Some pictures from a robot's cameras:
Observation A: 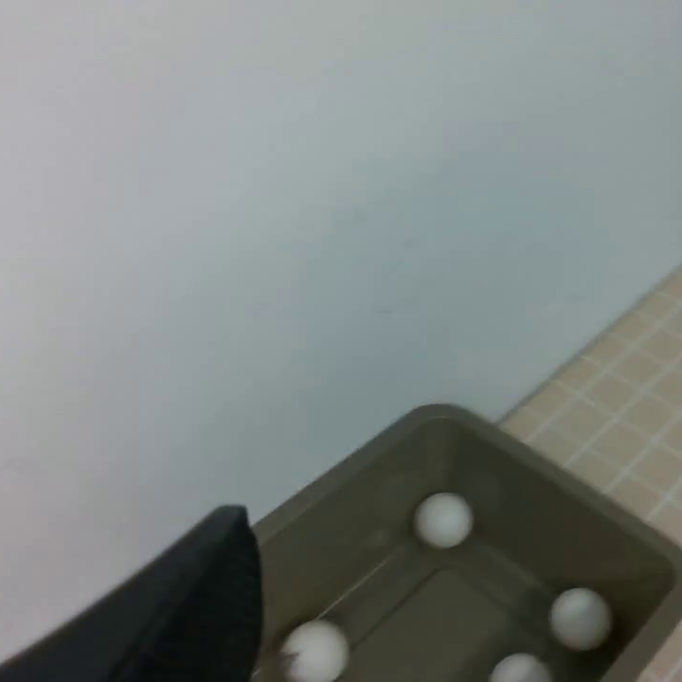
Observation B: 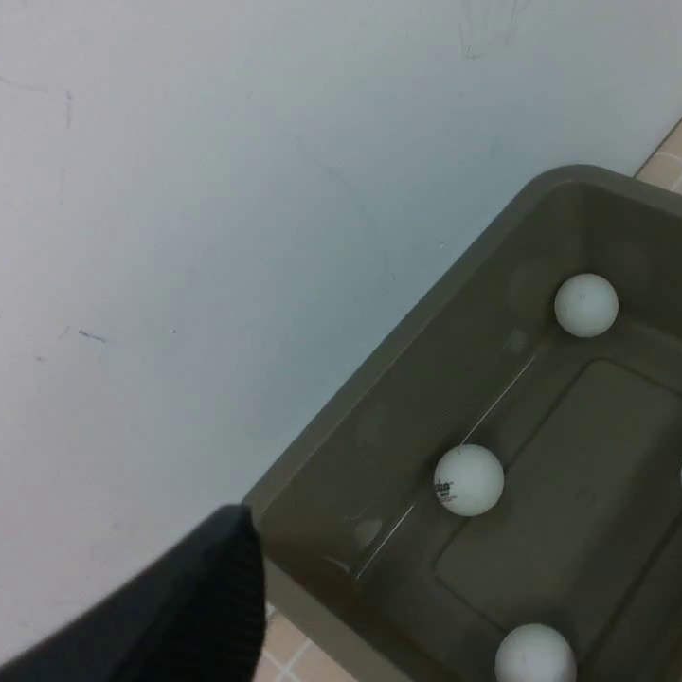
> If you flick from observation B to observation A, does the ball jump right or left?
Left
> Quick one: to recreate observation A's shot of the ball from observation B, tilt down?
No
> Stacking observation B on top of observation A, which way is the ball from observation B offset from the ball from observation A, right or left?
Right
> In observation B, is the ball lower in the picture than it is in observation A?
No
